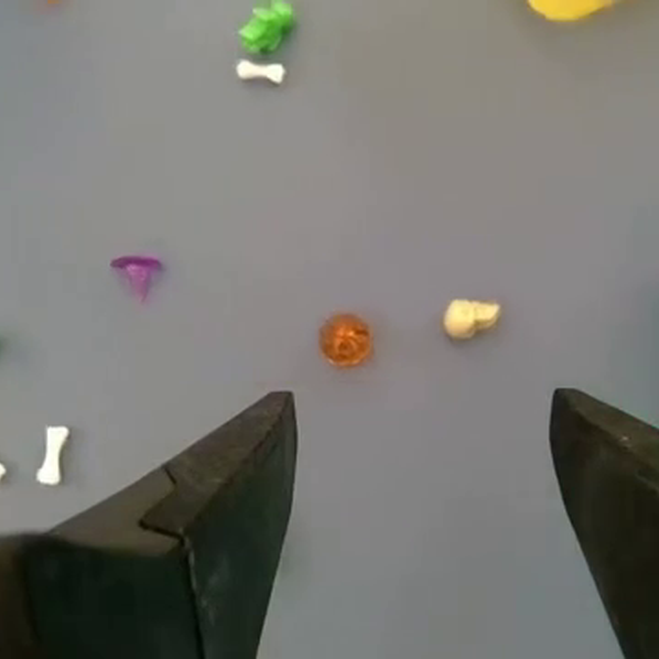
In a left-right mirrored copy of this photo, which side shows the beige skull, left or right? Return JSON.
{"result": "left"}
If a laser pointer held at the beige skull put its dot on the orange trinket, in which direction across the image was it shining, right or left? Return JSON.
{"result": "left"}
